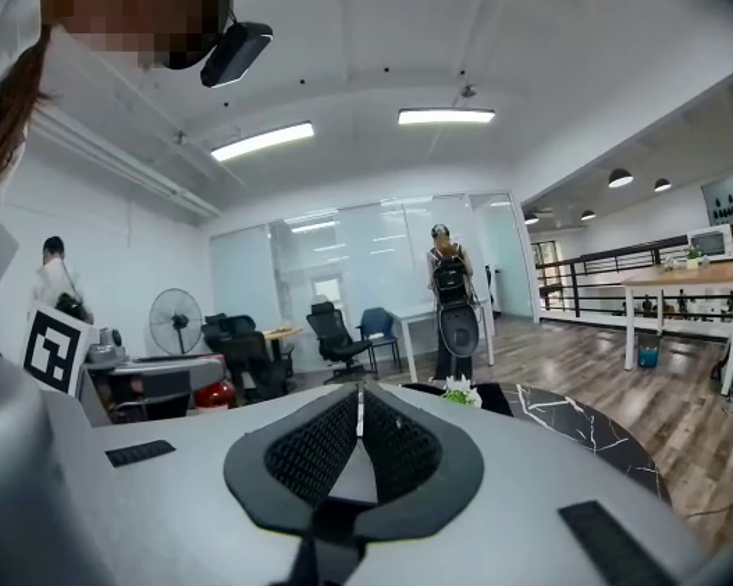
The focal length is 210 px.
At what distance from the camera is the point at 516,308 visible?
11.637 feet

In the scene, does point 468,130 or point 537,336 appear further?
point 468,130

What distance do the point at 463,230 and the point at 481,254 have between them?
0.476m

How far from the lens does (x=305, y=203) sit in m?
3.033

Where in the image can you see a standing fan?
(174,316)

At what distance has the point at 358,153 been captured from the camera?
302.5cm

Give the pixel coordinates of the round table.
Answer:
(575, 422)

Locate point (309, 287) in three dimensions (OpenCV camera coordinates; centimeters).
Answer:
(-85.0, -8.0, 305.6)

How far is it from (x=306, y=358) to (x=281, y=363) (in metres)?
1.232

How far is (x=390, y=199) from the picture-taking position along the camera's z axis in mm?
3050

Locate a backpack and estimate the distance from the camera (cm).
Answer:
[448,290], 178.6 cm

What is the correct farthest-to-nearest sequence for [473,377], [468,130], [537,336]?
[468,130] > [537,336] > [473,377]

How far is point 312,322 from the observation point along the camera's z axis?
2727 millimetres

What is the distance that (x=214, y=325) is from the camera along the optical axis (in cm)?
258.6

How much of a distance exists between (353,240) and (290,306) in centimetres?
139.7

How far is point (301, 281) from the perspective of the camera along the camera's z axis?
3.053 metres

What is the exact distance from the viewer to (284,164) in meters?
2.987

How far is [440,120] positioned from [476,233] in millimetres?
1802

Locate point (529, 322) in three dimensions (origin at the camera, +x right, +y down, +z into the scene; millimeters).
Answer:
(2890, 545, 3193)

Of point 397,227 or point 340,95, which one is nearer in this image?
point 340,95
